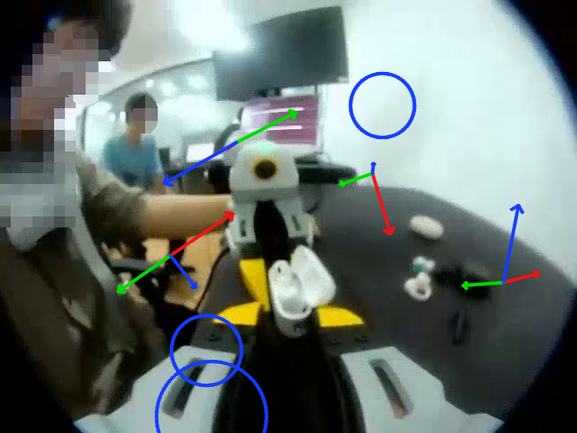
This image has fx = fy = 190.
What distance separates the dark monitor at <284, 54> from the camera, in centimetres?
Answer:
53.8
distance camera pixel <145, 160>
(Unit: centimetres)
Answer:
76.2
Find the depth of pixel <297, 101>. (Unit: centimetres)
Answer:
66.0
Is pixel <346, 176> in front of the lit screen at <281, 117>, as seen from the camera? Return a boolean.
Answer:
False
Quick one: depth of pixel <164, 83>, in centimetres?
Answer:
185.1
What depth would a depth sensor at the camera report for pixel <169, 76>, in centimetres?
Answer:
181.6
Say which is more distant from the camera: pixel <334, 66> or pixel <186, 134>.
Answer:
pixel <186, 134>
